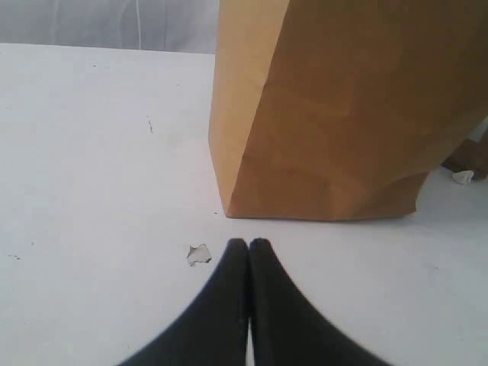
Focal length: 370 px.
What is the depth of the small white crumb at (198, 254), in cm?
32.2
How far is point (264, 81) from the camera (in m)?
0.296
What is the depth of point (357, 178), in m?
0.361
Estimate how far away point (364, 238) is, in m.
0.391
